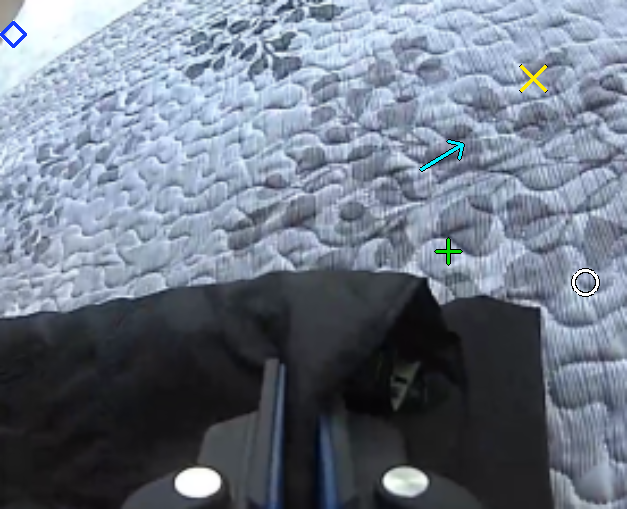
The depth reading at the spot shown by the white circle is 7.6 in.
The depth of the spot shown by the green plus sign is 9.1 in.
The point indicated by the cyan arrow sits 9.9 in from the camera.
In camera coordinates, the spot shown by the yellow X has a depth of 9.8 in.
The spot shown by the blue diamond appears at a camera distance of 36.3 in.
